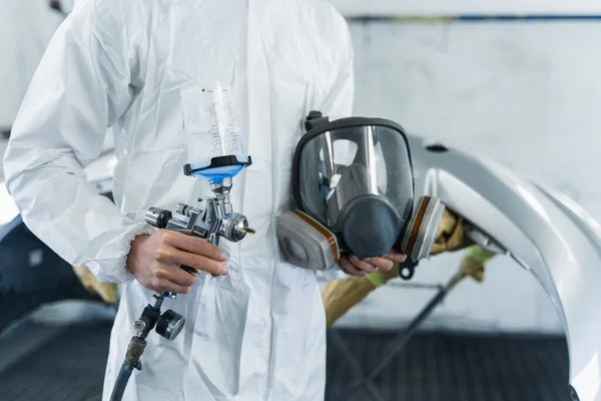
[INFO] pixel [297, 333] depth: 1265 mm
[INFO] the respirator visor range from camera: 1202 mm
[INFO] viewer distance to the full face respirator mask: 1182 mm
